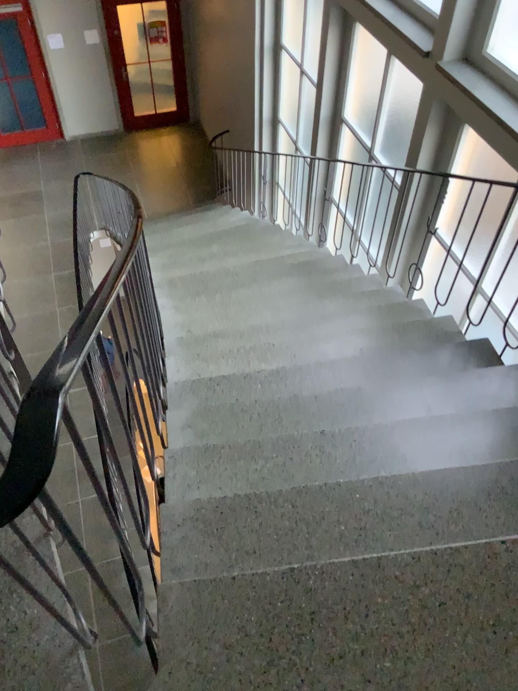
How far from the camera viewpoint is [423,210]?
3.89 meters

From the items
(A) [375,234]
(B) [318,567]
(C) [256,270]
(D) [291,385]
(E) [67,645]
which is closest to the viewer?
(E) [67,645]

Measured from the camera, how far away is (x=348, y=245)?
188 inches

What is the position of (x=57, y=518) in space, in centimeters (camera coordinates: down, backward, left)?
(23, -74, 26)

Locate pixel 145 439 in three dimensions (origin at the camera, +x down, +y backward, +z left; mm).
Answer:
(303, -1701, 334)

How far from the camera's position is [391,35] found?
367 cm

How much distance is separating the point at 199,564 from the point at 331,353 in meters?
1.54

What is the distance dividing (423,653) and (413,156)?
10.7ft

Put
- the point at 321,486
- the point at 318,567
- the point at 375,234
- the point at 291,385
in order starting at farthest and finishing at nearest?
the point at 375,234
the point at 291,385
the point at 321,486
the point at 318,567

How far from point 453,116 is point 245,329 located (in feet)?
6.01

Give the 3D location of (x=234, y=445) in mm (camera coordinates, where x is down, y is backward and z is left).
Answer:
(401, -2139, 87)

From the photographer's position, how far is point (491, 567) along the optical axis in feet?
4.77

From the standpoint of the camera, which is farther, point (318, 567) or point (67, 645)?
point (318, 567)

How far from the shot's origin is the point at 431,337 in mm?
3031

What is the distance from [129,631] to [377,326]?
7.93 feet

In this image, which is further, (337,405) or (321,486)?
(337,405)

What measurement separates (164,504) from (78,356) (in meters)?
0.94

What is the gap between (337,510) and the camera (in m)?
1.73

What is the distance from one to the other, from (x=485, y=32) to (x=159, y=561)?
10.4 ft

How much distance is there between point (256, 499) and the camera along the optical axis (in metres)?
1.77

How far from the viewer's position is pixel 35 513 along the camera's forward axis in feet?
3.40

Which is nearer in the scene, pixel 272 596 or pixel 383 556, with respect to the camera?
pixel 272 596

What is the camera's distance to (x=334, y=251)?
197 inches
